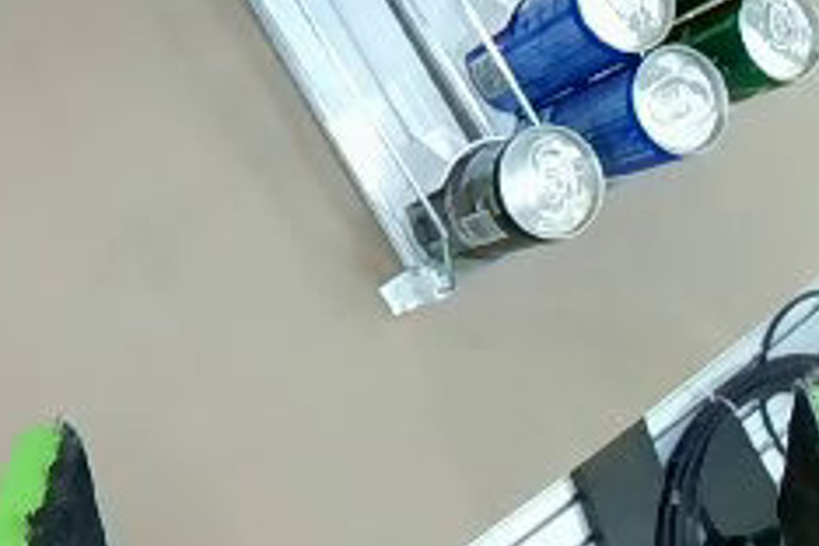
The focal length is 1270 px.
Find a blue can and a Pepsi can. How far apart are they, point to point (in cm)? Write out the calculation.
Blue can: at (582, 26), depth ≈ 56.9 cm
Pepsi can: at (652, 113), depth ≈ 56.6 cm
Difference in the image plane ≈ 5.1 cm
Depth difference = 56.9 - 56.6 = 0.3 cm
Straight-line distance = √(difference in the image plane² + depth difference²) = √(5.1² + 0.3²) = 5.1 cm
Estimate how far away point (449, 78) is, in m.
0.688
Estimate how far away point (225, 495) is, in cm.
60.8
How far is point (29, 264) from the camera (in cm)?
60.4
